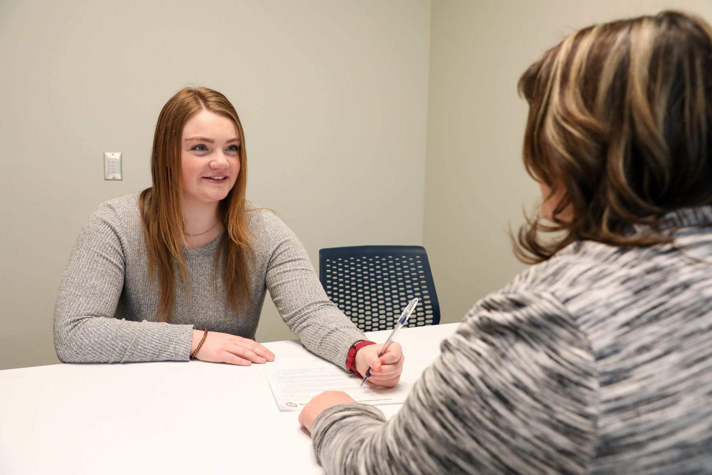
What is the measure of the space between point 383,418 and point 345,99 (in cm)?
236

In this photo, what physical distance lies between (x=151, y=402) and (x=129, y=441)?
0.48 feet

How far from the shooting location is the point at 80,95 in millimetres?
2455

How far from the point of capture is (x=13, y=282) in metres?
2.46

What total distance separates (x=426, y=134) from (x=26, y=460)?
2.73 metres

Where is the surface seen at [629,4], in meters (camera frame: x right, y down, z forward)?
(0.97, -0.83, 2.02)

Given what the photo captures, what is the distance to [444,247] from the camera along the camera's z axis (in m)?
3.16

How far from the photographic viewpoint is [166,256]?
1581 millimetres

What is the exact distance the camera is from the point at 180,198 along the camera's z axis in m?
1.62

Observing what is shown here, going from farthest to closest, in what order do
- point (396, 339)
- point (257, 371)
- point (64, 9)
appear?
point (64, 9) > point (396, 339) > point (257, 371)

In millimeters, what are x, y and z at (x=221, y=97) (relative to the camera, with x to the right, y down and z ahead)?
(-392, -410, 1654)

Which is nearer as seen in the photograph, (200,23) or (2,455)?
(2,455)

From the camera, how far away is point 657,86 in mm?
571

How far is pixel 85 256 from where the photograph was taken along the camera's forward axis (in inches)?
57.4

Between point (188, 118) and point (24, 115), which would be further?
point (24, 115)

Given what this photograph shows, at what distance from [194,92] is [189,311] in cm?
63

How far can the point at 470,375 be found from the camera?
582mm

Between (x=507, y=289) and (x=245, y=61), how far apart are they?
2.43m

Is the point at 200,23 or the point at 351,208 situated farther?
the point at 351,208

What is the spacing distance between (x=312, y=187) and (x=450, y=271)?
2.90 ft

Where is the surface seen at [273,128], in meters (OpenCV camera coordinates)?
(-0.42, -0.55, 2.87)

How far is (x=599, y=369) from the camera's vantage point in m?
0.52

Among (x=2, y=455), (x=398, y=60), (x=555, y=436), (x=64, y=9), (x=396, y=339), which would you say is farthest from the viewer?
(x=398, y=60)
